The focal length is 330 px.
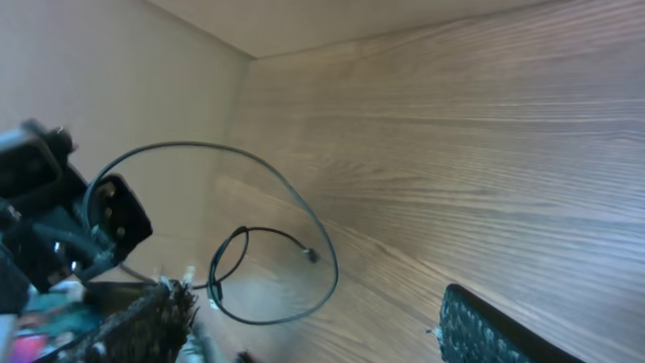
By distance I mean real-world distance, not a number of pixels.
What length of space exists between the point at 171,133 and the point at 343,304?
27.78 inches

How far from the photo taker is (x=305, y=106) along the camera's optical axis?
0.78 meters

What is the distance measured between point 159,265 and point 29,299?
74.3 cm

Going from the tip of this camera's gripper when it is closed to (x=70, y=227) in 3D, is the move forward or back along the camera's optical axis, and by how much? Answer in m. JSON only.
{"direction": "forward", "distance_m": 0.170}

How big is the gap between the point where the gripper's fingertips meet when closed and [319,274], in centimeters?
55.1

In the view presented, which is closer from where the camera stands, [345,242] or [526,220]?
[526,220]

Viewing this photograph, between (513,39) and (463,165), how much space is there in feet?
0.61

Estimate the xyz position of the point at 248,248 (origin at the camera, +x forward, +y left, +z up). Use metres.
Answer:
(0.830, 0.180, -0.174)

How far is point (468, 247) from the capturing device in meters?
0.44

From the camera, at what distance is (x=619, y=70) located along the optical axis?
1.170 ft

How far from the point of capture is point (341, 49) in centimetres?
72.3

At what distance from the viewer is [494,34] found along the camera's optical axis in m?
0.47

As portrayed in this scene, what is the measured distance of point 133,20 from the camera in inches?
32.19

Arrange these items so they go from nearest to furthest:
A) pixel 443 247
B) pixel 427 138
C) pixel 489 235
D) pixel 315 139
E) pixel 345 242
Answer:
pixel 489 235 → pixel 443 247 → pixel 427 138 → pixel 345 242 → pixel 315 139

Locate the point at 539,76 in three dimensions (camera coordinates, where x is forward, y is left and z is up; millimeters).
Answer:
(414, -281, 133)

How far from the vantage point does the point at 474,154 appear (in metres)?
0.46

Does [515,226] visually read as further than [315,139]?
No

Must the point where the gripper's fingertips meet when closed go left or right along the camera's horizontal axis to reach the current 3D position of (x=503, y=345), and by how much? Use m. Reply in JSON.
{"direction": "right", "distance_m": 0.037}

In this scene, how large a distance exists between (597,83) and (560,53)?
0.194 ft

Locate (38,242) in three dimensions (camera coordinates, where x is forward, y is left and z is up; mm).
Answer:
(263, 228, -51)

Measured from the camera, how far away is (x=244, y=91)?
3.418 feet

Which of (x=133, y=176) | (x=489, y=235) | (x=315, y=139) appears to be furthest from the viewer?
(x=133, y=176)

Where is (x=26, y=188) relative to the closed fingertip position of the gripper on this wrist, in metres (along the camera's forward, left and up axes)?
(0.161, 0.231, 0.028)

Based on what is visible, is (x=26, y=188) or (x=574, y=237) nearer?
(x=26, y=188)

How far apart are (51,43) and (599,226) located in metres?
1.04

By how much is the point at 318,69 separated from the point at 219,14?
10.88 inches

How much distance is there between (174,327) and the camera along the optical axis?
0.286 feet
